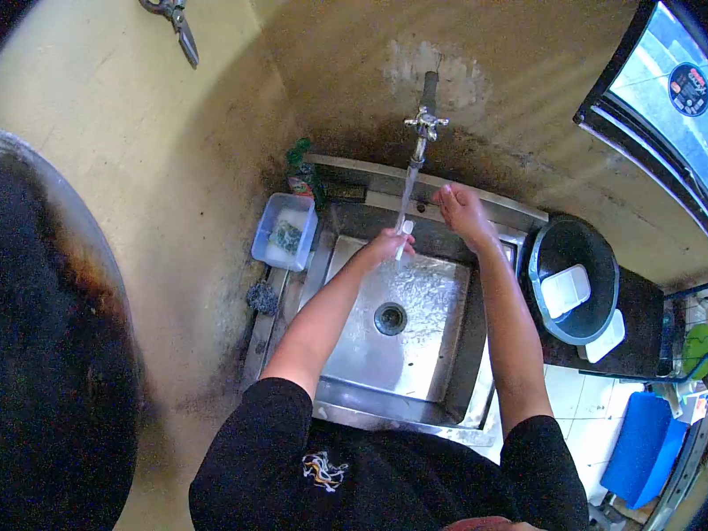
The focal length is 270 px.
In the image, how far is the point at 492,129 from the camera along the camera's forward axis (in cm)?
47.0

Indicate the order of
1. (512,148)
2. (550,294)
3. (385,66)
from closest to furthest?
(385,66) → (512,148) → (550,294)

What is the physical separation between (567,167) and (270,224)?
75.5cm

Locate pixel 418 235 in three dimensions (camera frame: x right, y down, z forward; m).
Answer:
(0.225, -0.106, 0.920)

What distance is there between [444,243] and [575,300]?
0.491m

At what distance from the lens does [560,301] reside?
0.617 meters

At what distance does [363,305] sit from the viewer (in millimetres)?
868

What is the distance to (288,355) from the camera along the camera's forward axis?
36.2 cm

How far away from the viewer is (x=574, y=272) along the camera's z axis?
62.1cm

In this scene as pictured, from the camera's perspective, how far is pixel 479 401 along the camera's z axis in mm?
571

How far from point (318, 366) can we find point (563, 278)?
2.376 feet

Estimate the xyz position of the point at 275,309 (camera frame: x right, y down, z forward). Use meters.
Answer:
(-0.193, 0.107, 0.642)

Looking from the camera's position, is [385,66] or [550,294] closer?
[385,66]

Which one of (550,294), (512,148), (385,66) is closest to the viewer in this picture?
(385,66)

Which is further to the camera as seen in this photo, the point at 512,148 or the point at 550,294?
the point at 550,294

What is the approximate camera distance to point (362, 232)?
94.8 cm

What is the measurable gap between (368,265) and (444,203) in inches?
8.03

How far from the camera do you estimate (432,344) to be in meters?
0.825

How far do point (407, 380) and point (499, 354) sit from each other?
0.506m

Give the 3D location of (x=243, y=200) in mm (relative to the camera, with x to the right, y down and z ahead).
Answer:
(-225, -133, 511)

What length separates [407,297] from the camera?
34.14 inches

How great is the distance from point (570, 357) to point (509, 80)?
2.711 ft
